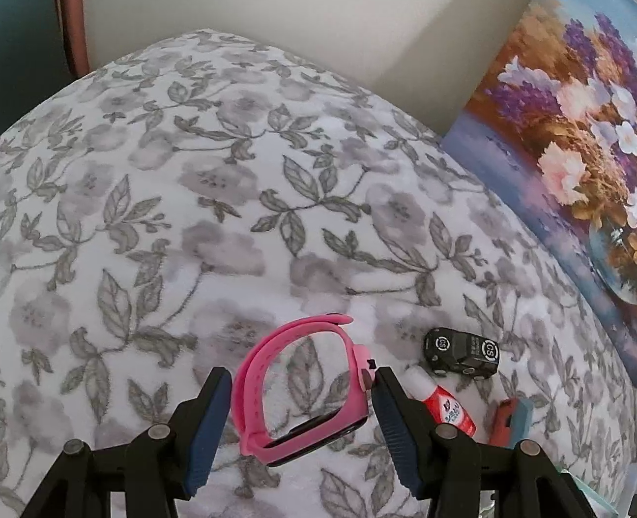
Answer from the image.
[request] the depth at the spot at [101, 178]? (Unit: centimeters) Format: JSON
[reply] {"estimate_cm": 22.7}
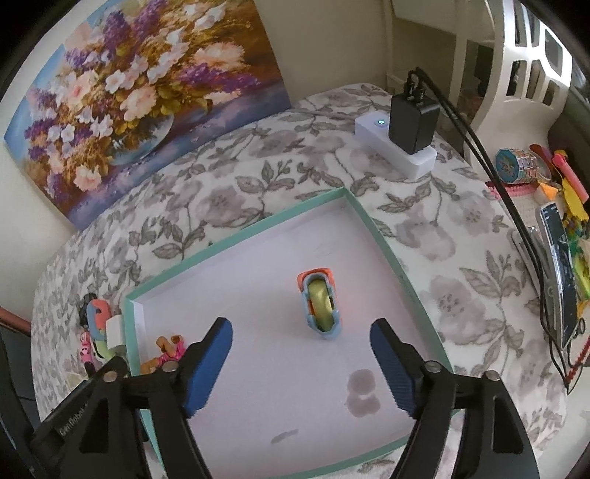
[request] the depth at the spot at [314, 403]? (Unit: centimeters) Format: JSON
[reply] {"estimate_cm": 16.6}
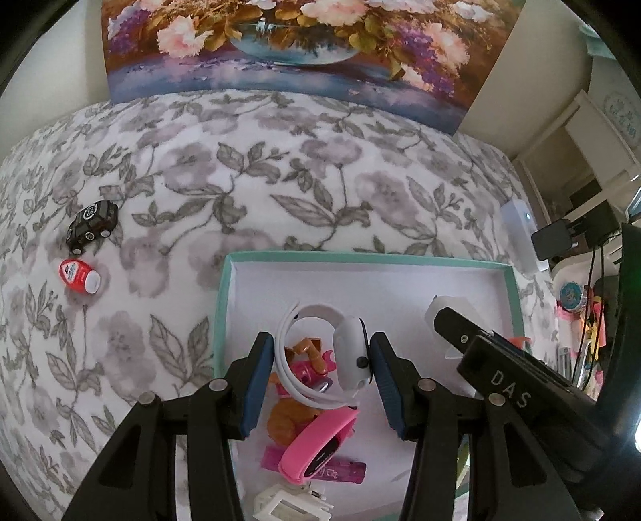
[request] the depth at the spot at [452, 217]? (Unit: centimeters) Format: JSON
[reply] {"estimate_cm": 25.7}
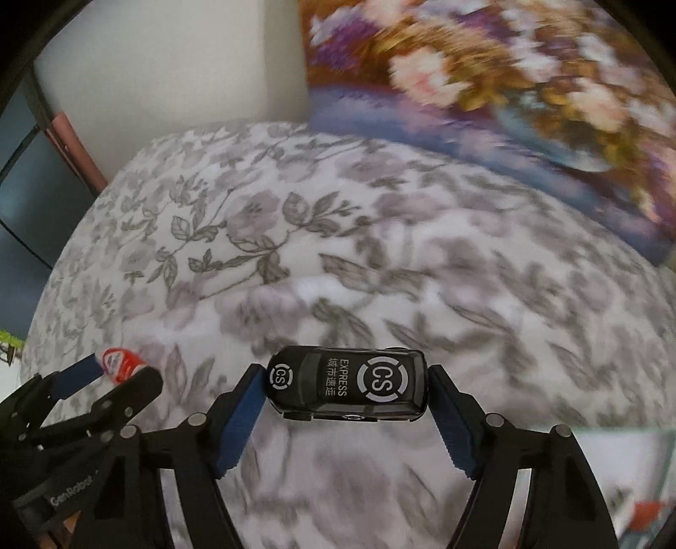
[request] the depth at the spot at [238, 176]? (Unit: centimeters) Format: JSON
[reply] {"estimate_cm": 28.3}
